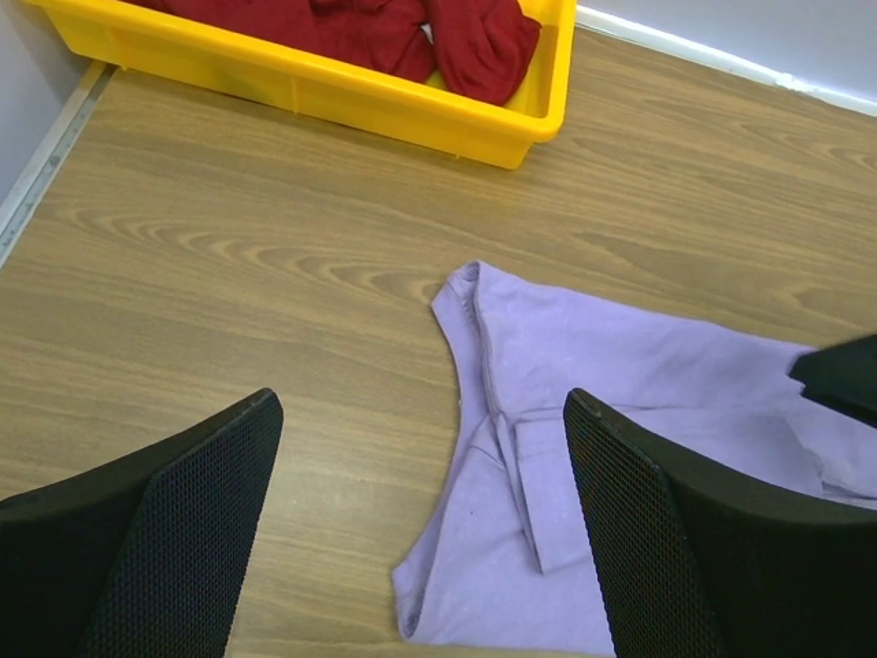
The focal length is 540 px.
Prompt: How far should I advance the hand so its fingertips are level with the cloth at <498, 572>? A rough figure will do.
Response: 1 centimetre.

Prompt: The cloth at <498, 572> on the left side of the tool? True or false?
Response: False.

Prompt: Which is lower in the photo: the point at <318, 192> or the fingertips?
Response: The fingertips are lower in the photo.

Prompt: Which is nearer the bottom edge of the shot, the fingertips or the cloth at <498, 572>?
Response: The cloth at <498, 572> is nearer the bottom of the shot than the fingertips.

